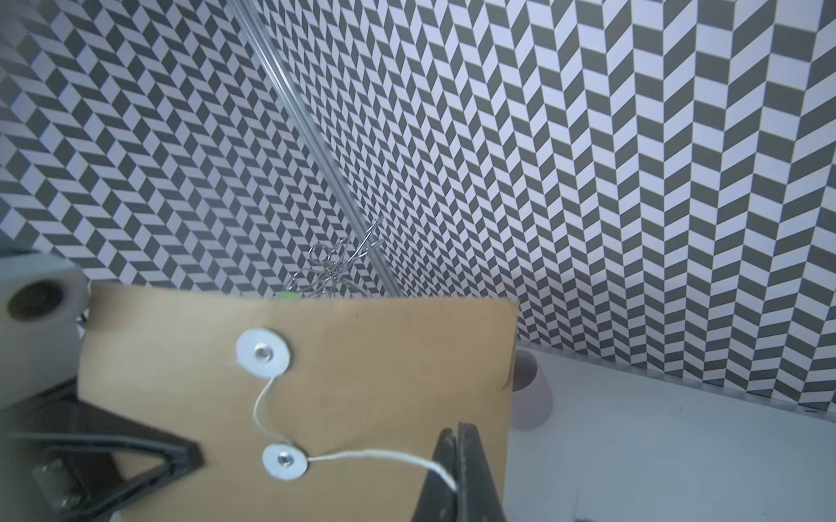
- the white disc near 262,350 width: 0.03 m.
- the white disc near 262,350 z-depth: 0.14 m.
